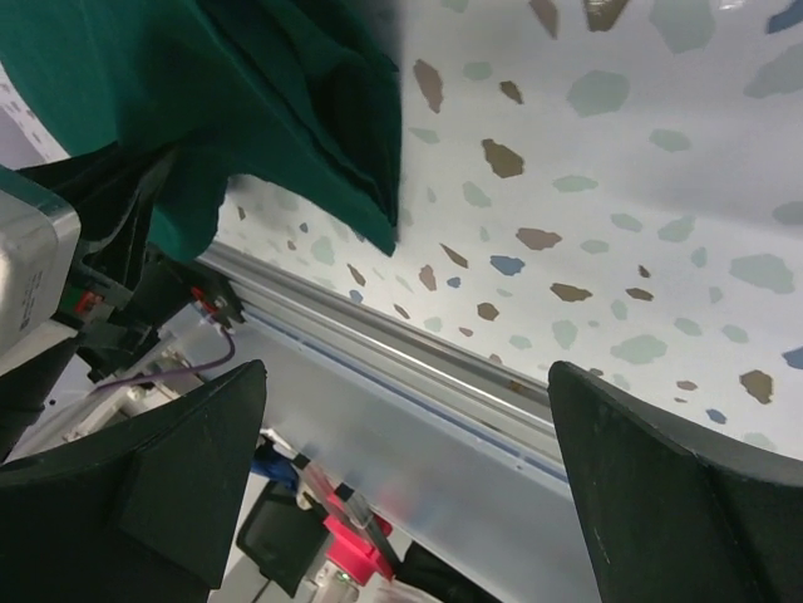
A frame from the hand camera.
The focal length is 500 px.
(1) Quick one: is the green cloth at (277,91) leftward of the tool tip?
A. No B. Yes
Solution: B
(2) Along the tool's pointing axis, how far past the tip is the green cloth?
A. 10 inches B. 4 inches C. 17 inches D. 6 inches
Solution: B
